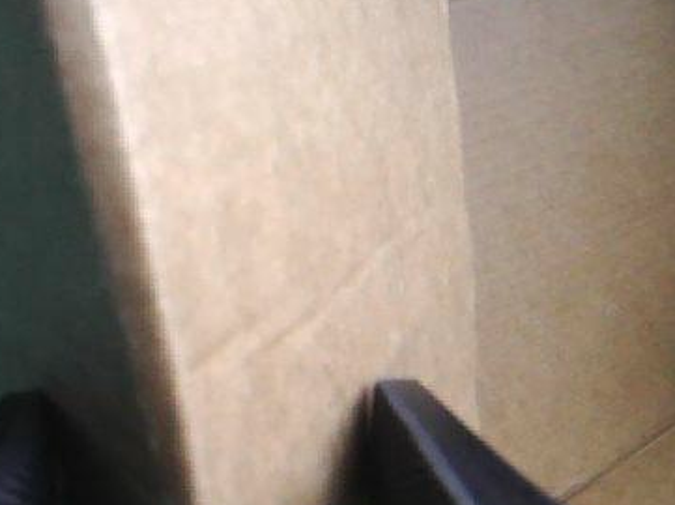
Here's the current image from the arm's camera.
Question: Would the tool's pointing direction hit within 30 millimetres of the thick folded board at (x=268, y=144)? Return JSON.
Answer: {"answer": false}

